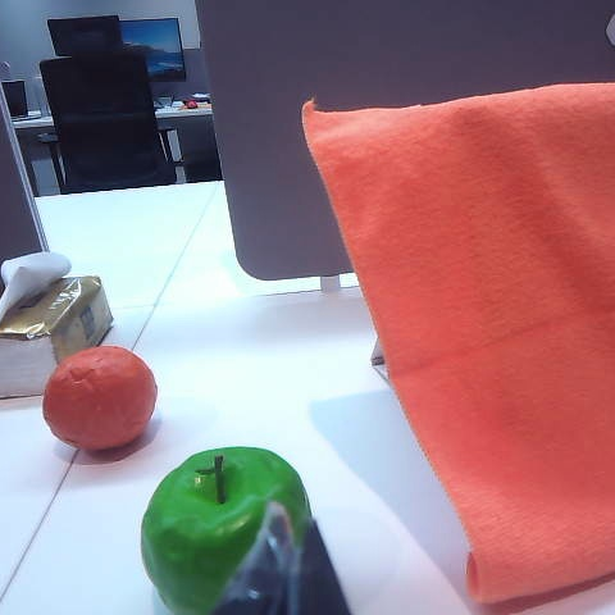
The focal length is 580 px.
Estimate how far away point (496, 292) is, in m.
0.297
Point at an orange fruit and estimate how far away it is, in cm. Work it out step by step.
Location: (100, 399)
Edge pixels: (99, 346), (99, 451)
Size in pixels = 451 - 346 = 105 px
True size ~ 7.2 cm
Depth = focal length * true size / size in pixels = 580 * 7.2 / 105 = 39.8 cm
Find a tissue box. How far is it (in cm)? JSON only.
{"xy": [24, 332], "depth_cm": 47.9}
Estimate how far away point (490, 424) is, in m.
0.296
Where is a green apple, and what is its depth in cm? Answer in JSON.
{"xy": [217, 518], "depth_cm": 25.8}
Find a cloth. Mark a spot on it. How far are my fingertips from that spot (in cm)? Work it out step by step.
Where the fingertips would meet: pixel (292, 542), depth ~ 9.5 cm
Cloth: pixel (556, 320), depth ~ 30.3 cm
Forward = object depth - fingertip depth = 30.3 - 9.5 = 20.8 cm
Right of the fingertips ~ 11.7 cm
Down from the fingertips ~ -3.2 cm
Distance = sqrt(forward**2 + right**2 + down**2) = sqrt(20.8**2 + 11.7**2 + (-3.2)**2) = 24.1 cm
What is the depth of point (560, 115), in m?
0.299
